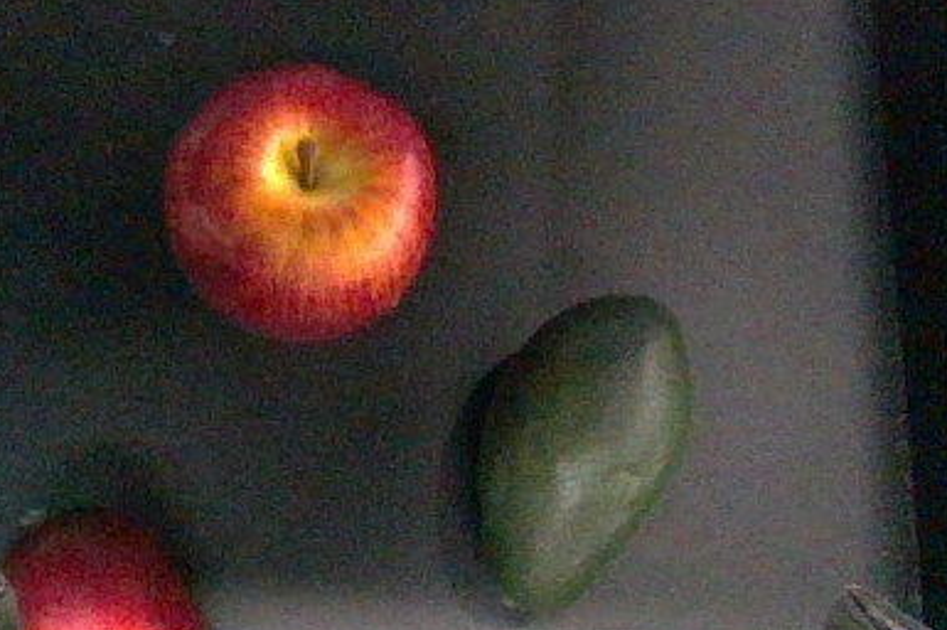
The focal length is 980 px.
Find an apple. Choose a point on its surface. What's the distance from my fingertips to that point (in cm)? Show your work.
Where the fingertips would meet: pixel (417, 618), depth ≈ 10.0 cm
Apple: pixel (298, 203), depth ≈ 27.8 cm
Ahead = object depth - fingertip depth = 27.8 - 10.0 = 17.8 cm
Right of the fingertips ≈ -2.0 cm
Down from the fingertips ≈ -7.8 cm
Straight-line distance = √(ahead² + right² + down²) = √(17.8² + (-2.0)² + (-7.8)²) = 19.5 cm
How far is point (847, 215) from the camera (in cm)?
34.2
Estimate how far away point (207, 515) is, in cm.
31.2
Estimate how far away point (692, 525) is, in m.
0.316
